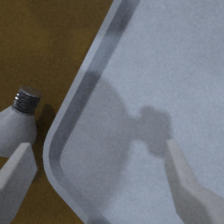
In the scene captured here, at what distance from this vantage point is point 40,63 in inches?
7.10

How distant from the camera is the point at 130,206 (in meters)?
0.132

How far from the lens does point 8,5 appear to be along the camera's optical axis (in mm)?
205

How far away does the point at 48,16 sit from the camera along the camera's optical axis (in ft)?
0.581

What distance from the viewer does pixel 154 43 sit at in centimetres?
12.6

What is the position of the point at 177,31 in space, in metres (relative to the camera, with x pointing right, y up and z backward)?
(0.039, 0.049, -0.119)

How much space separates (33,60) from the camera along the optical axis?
0.605ft

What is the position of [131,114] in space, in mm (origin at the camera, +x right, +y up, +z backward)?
(13, -1, -133)

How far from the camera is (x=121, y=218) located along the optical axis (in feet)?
0.444

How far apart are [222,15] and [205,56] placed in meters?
0.023

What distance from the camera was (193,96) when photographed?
114mm
